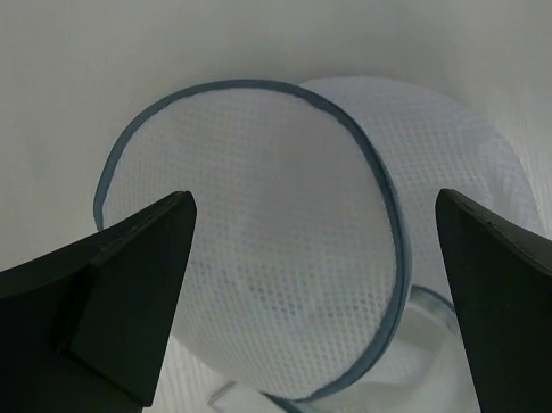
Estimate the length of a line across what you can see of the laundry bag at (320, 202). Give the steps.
Actual span: about 16.9 cm
Edges: (247, 385), (372, 77)
Apparent span = sqrt((372 - 247)^2 + (385 - 77)^2) = 332 px
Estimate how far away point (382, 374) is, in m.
0.242
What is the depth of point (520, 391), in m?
0.089
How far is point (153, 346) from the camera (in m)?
0.112
